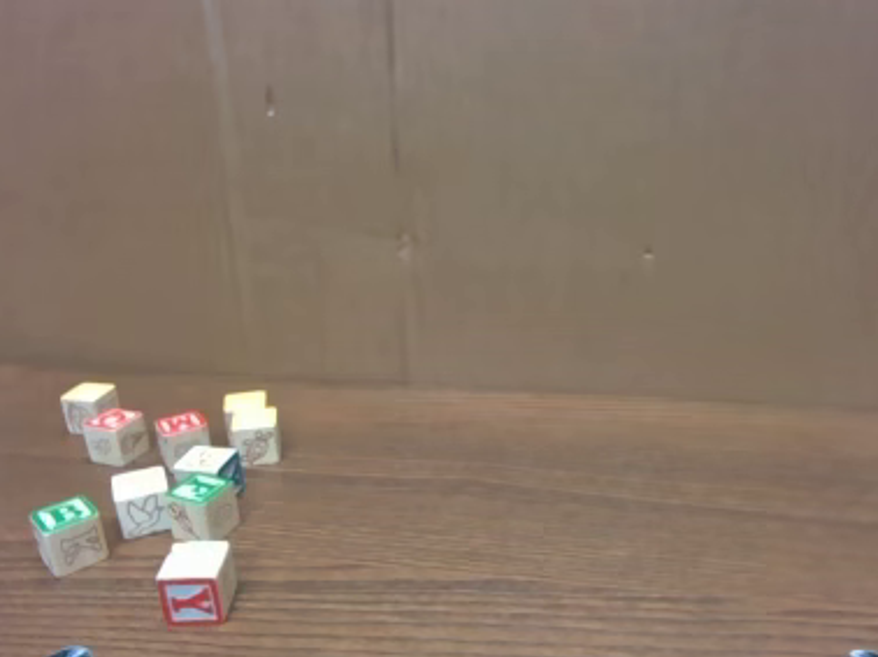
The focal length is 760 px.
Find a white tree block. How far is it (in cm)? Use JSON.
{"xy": [114, 432], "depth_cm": 52.2}
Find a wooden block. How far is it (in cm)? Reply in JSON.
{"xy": [140, 486], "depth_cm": 44.9}
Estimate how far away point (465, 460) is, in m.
0.528
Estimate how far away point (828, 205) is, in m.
0.526
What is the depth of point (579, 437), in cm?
55.7
